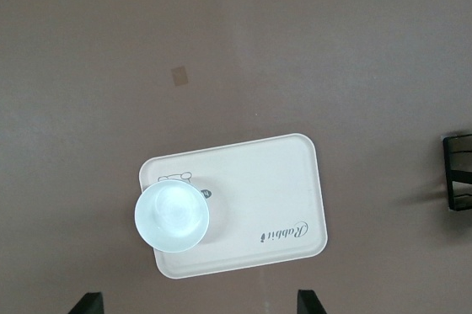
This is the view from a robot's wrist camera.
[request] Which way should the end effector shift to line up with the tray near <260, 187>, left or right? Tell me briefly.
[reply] The answer is right.
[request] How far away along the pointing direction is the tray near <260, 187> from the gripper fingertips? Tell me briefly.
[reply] 40.9 centimeters along the approach axis.
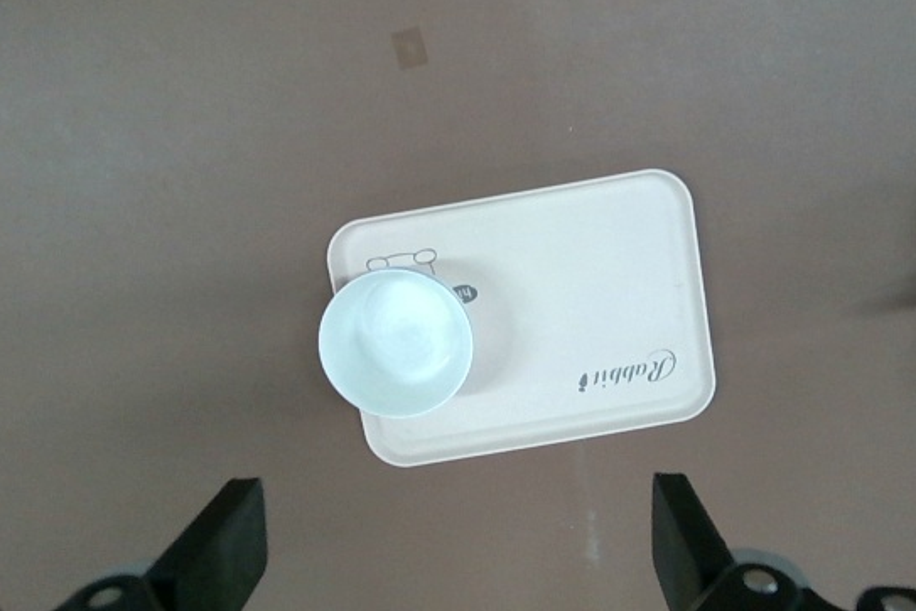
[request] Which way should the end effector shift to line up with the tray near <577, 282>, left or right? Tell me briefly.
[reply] The answer is right.
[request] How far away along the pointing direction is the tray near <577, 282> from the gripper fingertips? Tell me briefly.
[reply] 39.1 centimeters along the approach axis.
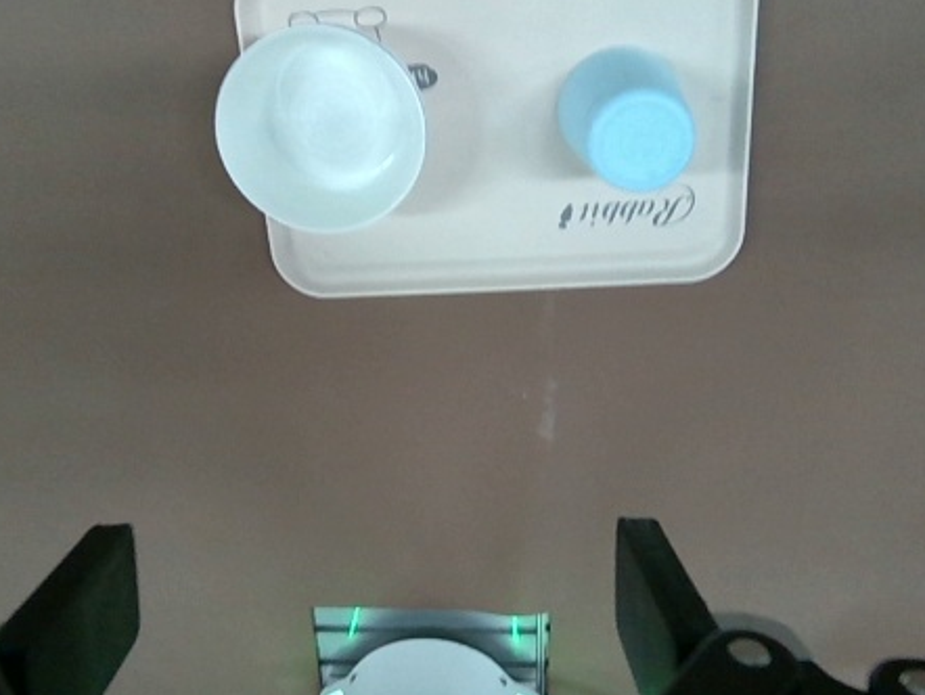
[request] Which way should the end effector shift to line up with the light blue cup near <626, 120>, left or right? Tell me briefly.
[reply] The answer is right.
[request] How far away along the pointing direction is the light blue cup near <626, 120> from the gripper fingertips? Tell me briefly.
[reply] 24.5 centimeters along the approach axis.
